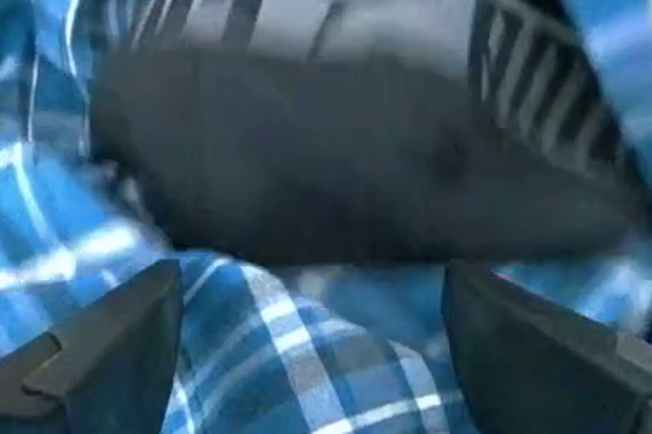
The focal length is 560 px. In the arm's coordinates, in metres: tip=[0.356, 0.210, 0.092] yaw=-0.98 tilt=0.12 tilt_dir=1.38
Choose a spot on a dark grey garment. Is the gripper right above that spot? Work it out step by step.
Dark grey garment: pixel (357, 154)
Going straight down, the gripper lands at: (323, 255)
Gap right in the image ≈ 0.007 m
Gap up in the image ≈ 0.023 m
Image right, in the arm's axes = (cos(yaw), sin(yaw)) = (cos(-0.98), sin(-0.98)) = (0.557, -0.830)
Image up, in the arm's axes = (-sin(yaw), cos(yaw)) = (0.830, 0.557)
Move = gap right × image right + gap up × image up = 0.007 × (0.557, -0.830) + 0.023 × (0.830, 0.557) = (0.023, 0.007) m
New position = tip + move = (0.356, 0.210) + (0.023, 0.007) = (0.379, 0.217) m
Distance to move = √(0.023² + 0.007²) = 0.024 m
Lined up (within 0.02 m)? 0.024 ≥ 0.02, so no
